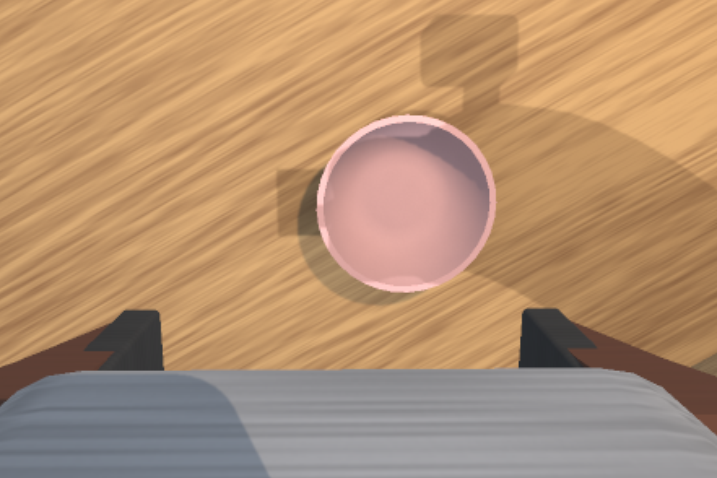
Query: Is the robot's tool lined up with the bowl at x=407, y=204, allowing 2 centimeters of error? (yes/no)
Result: No.
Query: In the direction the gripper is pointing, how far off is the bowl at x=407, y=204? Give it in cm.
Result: 13
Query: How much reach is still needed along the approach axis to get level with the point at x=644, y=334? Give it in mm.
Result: 144
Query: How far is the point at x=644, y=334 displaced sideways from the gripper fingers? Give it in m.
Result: right: 0.17
